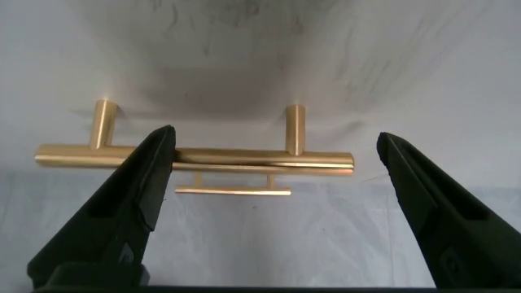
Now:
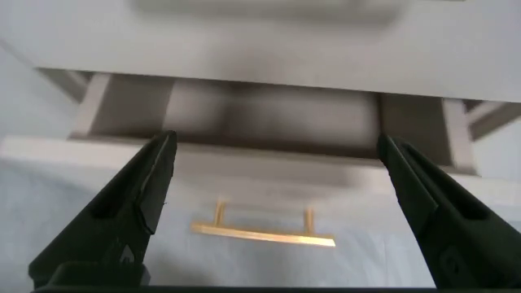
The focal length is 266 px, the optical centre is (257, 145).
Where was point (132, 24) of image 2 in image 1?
out of view
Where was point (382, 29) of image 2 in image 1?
out of view
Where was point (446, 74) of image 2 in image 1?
out of view
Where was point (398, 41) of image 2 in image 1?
out of view
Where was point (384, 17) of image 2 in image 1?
out of view
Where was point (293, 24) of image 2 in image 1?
out of view
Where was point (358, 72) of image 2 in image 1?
out of view
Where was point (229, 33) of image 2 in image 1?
out of view
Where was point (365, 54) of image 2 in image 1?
out of view
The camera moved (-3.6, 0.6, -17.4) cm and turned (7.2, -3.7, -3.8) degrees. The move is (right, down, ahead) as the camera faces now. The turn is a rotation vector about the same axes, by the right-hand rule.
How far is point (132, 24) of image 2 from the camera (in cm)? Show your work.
Match in image 1: out of view, so can't triangulate
Depth by eye ~ 18.5 cm
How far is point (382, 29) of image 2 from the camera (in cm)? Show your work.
Match in image 1: out of view, so can't triangulate
Depth by eye ~ 17.1 cm
